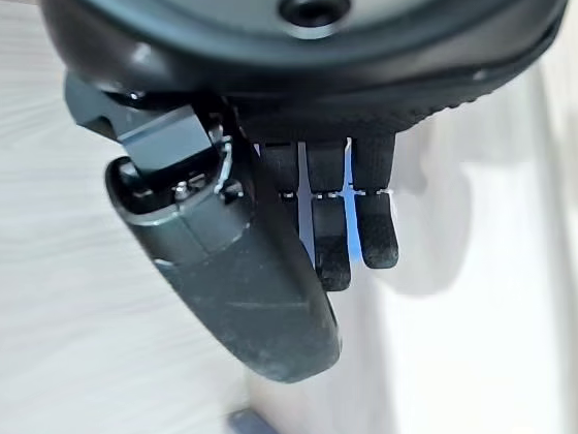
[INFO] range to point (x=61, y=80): 341 millimeters
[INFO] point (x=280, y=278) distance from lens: 65 millimeters
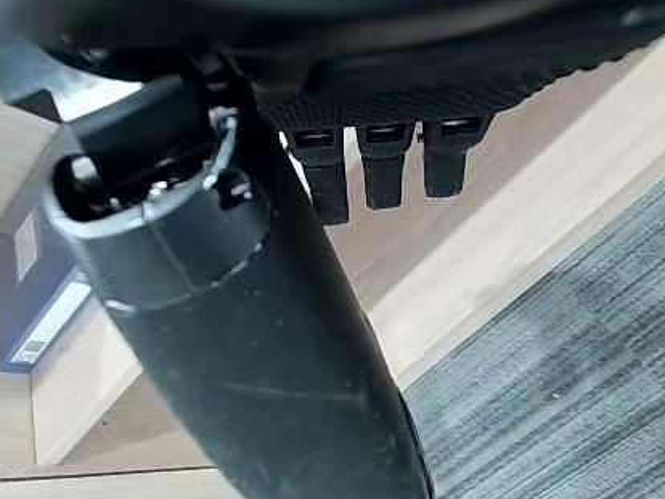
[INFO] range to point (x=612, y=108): 559 millimeters
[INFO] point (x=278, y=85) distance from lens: 61 millimeters
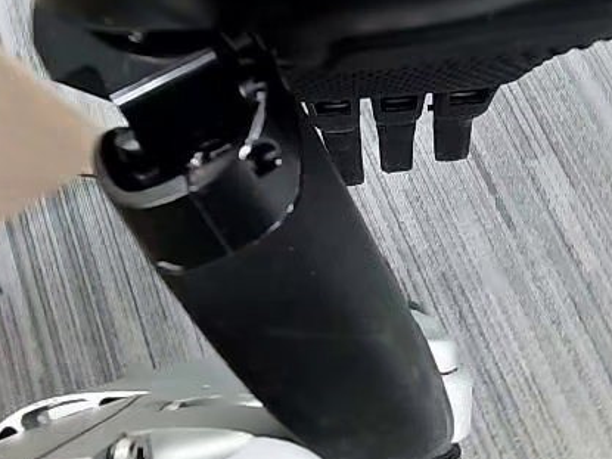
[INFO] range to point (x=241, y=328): 76 millimeters
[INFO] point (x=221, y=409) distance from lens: 125 millimeters
